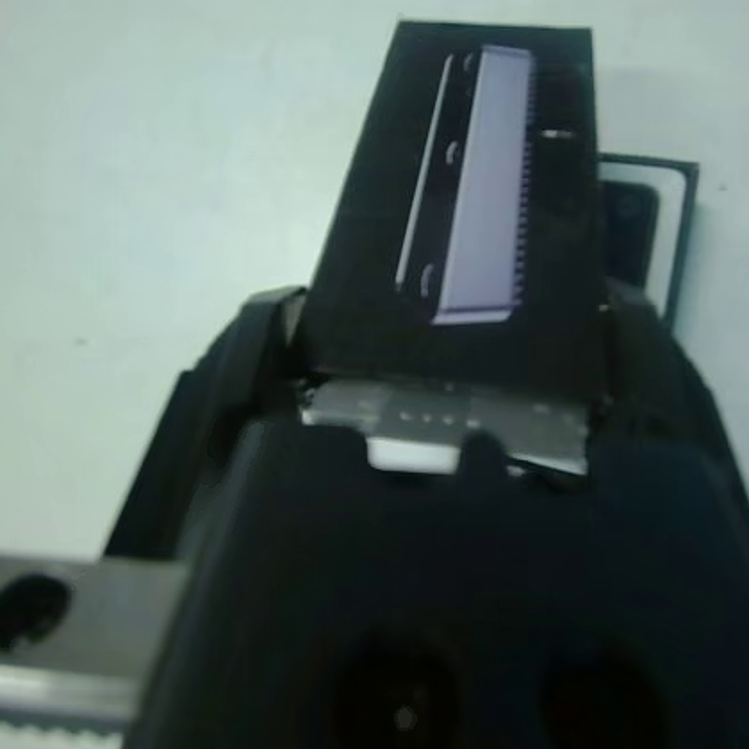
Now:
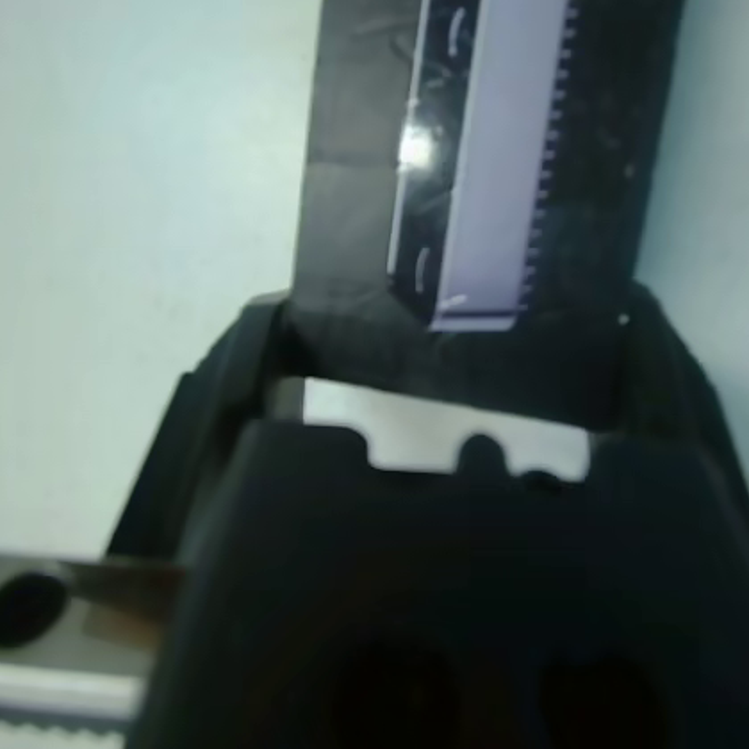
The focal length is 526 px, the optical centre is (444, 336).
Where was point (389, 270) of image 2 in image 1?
moved
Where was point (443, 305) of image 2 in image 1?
moved
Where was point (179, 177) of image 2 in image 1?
hidden
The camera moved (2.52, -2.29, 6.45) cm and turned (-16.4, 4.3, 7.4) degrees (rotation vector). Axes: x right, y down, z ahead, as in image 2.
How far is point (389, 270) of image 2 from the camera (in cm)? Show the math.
In image 1: it moved, so can't triangulate
Depth ≈ 9.4 cm
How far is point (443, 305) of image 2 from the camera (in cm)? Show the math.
In image 1: it moved, so can't triangulate
Depth ≈ 9.3 cm
